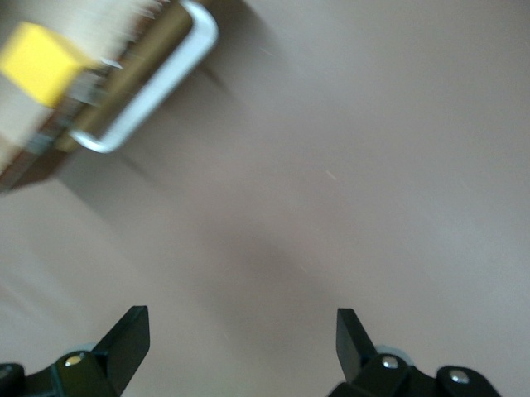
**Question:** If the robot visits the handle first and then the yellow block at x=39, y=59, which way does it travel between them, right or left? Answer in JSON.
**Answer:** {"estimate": "left"}

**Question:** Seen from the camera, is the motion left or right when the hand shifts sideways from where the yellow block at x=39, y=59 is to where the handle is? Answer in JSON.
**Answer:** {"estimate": "right"}

